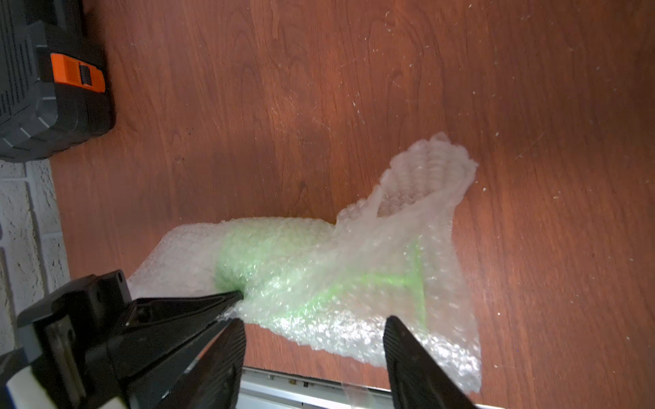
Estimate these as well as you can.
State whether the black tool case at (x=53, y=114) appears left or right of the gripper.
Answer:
left
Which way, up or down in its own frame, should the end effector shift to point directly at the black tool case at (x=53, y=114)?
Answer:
up
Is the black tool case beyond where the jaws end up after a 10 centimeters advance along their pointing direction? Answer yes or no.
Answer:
yes
